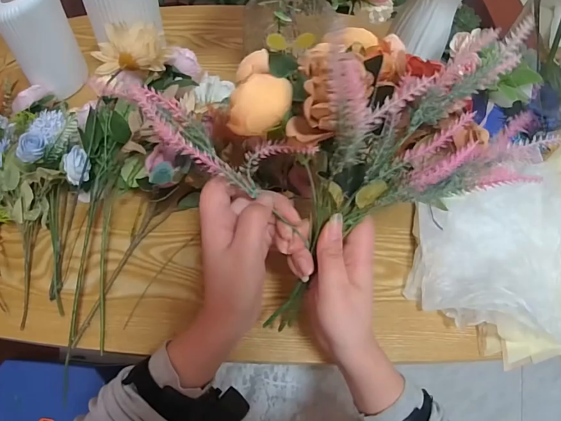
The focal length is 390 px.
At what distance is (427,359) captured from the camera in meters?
0.416

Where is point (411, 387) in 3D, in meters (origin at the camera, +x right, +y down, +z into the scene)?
(0.129, 0.168, 0.338)

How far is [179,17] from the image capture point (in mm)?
612

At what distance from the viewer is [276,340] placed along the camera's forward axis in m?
0.411

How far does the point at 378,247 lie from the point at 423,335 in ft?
0.398

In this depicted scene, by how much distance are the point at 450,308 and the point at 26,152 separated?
0.524 m

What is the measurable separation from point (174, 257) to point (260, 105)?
260 millimetres

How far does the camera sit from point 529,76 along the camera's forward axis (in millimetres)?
429

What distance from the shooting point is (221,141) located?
39.4 centimetres

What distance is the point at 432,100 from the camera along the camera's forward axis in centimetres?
23.3

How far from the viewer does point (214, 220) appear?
0.999 ft

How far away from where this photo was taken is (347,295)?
1.001ft

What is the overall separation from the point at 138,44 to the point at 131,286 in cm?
28.6

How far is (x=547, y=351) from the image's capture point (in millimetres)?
423

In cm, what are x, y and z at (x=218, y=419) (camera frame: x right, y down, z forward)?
(-5.8, 19.1, 32.2)

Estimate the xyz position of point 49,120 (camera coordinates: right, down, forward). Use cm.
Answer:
(-27.6, -11.8, 40.9)

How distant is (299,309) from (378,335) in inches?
4.55

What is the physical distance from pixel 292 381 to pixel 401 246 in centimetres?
25.7
